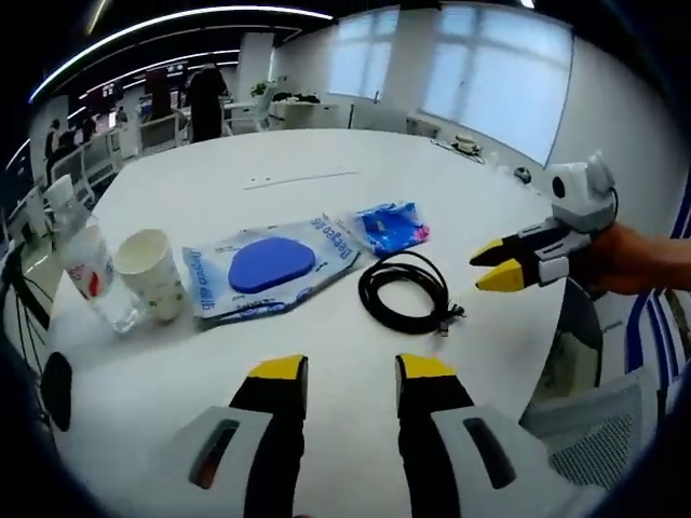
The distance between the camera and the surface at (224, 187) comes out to 0.410 m.
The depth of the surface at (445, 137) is 2.279 m.
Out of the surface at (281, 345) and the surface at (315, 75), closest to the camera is the surface at (281, 345).
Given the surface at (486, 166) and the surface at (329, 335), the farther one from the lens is the surface at (486, 166).
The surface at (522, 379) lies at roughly 0.185 m from the camera.
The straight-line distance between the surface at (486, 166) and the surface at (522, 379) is 1.319 m.
